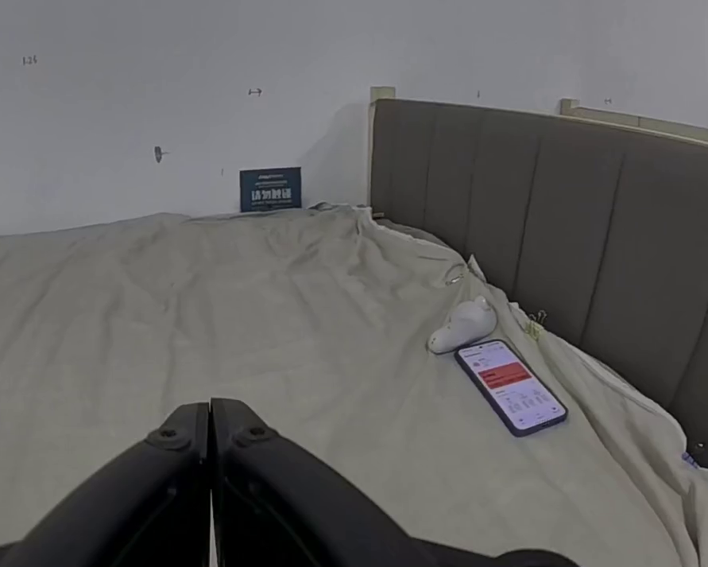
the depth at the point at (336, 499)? About 0.07 meters from the camera.
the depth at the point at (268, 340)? About 0.62 meters from the camera.
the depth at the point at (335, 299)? About 0.73 meters from the camera.
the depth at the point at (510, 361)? About 0.59 meters from the camera.
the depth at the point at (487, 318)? About 0.64 meters from the camera.
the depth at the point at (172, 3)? About 0.93 meters from the camera.
